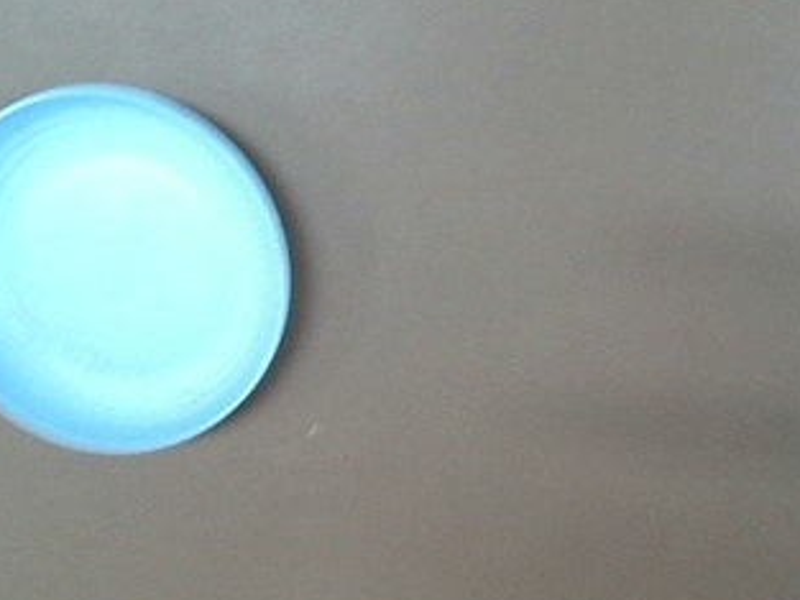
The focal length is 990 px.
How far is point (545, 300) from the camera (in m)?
0.561
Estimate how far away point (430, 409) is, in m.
0.578
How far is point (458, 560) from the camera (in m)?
0.601
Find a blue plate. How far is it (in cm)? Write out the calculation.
Location: (106, 256)
Endpoints: (106, 85), (106, 453)
Size in pixels = 453 − 85 = 368 px
Physical size ≈ 20.2 cm
Distance from the camera = focal length × physical size / size in pixels = 990 × 20.2 / 368 = 54.3 cm
